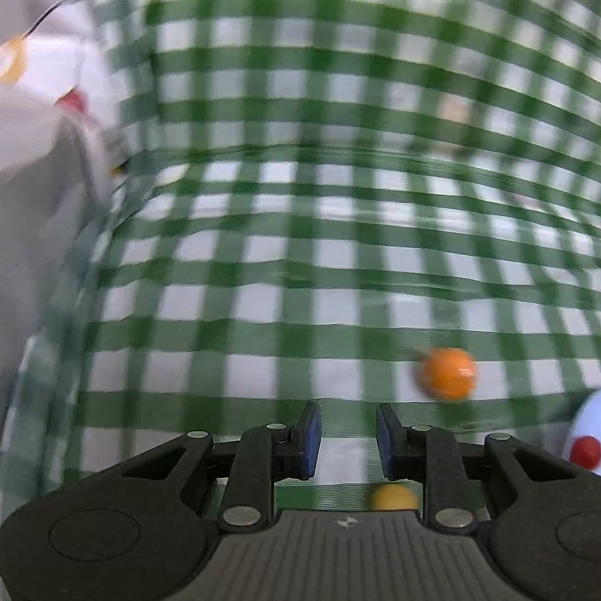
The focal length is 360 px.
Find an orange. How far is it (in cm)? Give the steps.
Location: (447, 375)
Endpoints: (420, 374), (476, 374)
Span in the image = 476 - 420 = 56 px
Real span: about 4.0 cm
Distance from the camera = focal length * real span / span in the image = 360 * 4.0 / 56 = 25.7 cm
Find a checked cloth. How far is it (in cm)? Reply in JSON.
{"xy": [355, 186], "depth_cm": 36.1}
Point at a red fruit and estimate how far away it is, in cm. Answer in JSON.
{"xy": [587, 449], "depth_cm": 22.2}
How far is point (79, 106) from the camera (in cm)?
19.6
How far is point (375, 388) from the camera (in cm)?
25.4
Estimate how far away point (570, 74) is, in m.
0.292
